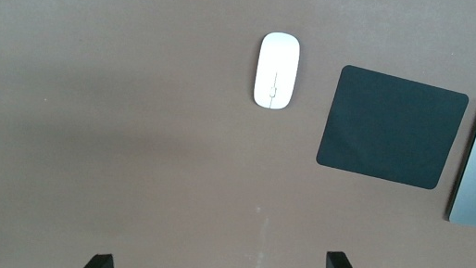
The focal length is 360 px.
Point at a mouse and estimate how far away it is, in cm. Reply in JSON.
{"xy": [276, 70], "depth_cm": 53.5}
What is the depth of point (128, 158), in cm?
57.2
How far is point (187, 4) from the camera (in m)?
0.521
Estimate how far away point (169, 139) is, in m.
0.566
